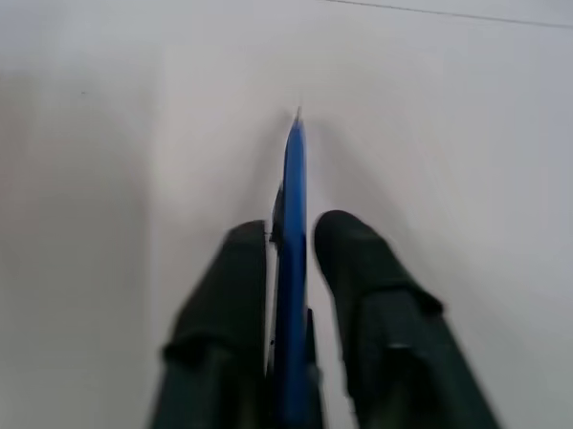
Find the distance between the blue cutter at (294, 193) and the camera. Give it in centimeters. Roughly 10.8 cm
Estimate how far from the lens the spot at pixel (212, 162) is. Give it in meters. Roughly 0.147 m
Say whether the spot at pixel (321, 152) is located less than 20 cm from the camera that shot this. Yes
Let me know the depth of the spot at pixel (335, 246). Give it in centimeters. Roughly 8.3 cm
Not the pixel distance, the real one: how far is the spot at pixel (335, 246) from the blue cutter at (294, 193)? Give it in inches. Roughly 1.2 in
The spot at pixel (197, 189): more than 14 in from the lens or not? No
